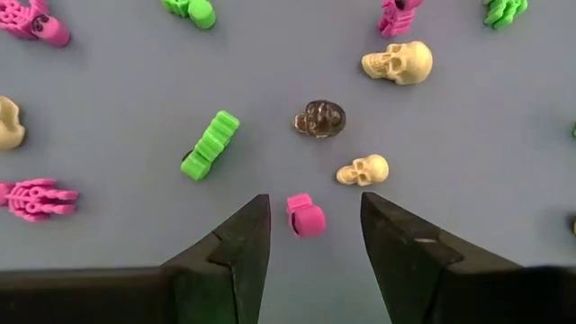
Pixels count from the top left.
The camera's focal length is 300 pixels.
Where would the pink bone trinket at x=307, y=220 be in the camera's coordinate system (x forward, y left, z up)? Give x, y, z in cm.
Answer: (11.4, -0.8, -2.3)
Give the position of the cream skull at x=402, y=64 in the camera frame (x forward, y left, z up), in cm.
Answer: (14.4, -5.7, 4.7)
